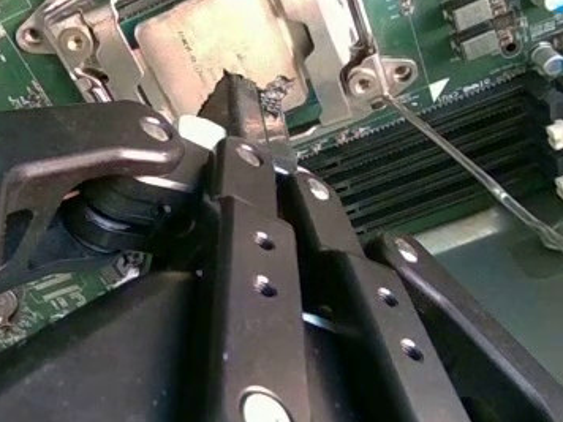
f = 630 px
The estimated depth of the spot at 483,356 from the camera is 10.4 cm.
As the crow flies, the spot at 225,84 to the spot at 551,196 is 13.1 cm.
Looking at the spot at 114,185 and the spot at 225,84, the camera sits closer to the spot at 114,185.
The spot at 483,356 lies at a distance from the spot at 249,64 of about 10.3 cm.
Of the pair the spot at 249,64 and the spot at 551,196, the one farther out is the spot at 551,196.
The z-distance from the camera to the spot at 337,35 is 16.9 cm.
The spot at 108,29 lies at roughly 16.3 cm from the camera.
